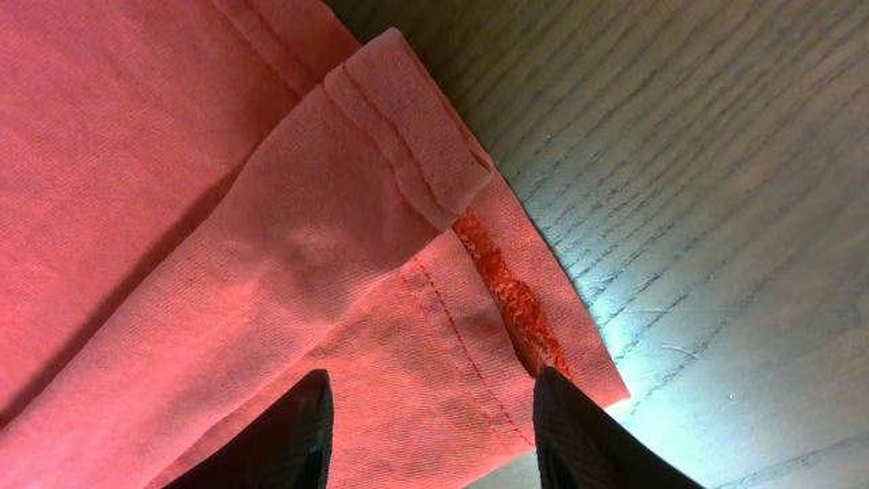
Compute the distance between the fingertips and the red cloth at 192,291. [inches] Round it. 3
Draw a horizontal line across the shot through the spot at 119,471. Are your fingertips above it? yes
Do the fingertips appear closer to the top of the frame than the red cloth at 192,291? no
